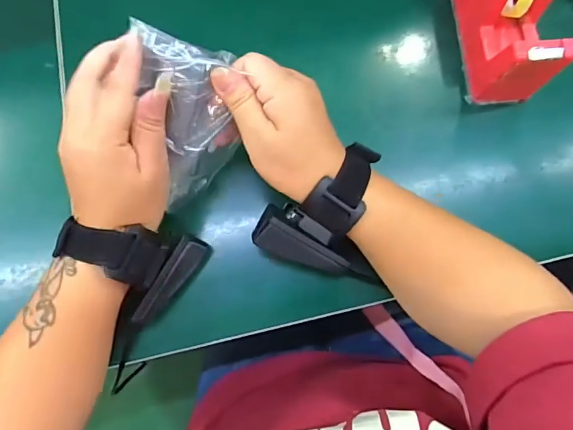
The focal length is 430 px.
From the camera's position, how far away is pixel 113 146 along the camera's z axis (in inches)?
9.53

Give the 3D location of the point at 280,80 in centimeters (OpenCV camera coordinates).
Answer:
(-0.3, -8.2, 24.8)

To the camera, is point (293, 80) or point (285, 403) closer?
point (293, 80)

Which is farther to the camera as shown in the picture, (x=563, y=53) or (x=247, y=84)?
(x=563, y=53)

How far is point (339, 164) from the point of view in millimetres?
275

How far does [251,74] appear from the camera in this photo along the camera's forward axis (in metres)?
0.26

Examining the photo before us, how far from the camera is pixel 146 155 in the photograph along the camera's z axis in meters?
0.26

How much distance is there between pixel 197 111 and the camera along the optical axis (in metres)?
0.27

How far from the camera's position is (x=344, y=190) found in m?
0.27

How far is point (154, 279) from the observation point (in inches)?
12.29

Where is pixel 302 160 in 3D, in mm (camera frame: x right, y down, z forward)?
(10, -35, 260)

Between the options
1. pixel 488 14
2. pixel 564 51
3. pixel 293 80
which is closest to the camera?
pixel 293 80

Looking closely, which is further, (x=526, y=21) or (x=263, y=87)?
(x=526, y=21)

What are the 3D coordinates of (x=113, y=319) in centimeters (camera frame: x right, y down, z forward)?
(-11.8, 6.8, 31.2)

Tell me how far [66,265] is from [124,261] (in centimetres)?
3.9

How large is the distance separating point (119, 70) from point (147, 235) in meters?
0.10

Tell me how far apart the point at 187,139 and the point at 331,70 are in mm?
456

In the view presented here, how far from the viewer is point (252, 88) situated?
0.840 ft

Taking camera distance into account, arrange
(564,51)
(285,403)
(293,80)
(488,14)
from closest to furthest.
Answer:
(293,80) → (564,51) → (488,14) → (285,403)

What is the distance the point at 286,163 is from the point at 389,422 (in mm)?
172

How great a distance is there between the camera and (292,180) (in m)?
0.27

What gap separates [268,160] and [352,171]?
0.181 feet

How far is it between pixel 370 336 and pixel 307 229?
0.860 ft
